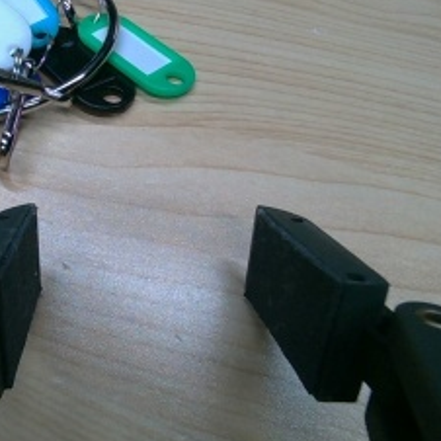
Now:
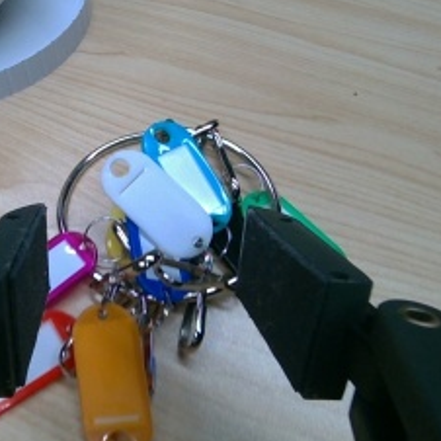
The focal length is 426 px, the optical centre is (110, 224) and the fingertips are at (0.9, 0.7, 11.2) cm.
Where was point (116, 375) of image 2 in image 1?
out of view
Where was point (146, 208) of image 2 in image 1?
out of view
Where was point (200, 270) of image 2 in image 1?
[14, 79]
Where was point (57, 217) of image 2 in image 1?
out of view
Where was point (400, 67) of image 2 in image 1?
out of view
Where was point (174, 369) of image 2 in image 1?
out of view
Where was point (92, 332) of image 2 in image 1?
out of view
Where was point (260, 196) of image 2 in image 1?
[99, 18]
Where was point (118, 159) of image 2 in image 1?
out of view
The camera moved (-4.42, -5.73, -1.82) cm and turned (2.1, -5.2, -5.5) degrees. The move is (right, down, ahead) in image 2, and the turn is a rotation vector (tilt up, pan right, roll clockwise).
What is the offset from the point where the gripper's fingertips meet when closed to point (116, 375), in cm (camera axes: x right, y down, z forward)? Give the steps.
In image 1: out of view, so can't triangulate
Depth by eye ≈ 13.1 cm
Right of the camera = (x − centre x) × depth ÷ focal length = (116 − 110) × 13.1 ÷ 426 = 0.2 cm
Down from the camera = (y − centre y) × depth ÷ focal length = (375 − 224) × 13.1 ÷ 426 = 4.6 cm
From the fingertips = (right, down, depth) − fingertips = (0.2, 4.6, 13.1) − (0.9, 0.7, 11.2) = (-0.7, 3.9, 1.9) cm
Between the fingers? no
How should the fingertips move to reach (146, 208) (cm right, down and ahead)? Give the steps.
In image 1: out of view, so can't triangulate
Depth by eye ≈ 15.3 cm
Right of the camera = (x − centre x) × depth ÷ focal length = (146 − 110) × 15.3 ÷ 426 = 1.3 cm
Down from the camera = (y − centre y) × depth ÷ focal length = (208 − 224) × 15.3 ÷ 426 = -0.6 cm
From the fingertips = (right, down, depth) − fingertips = (1.3, -0.6, 15.3) − (0.9, 0.7, 11.2) = (0.4, -1.3, 4.1) cm
Between the fingers? no
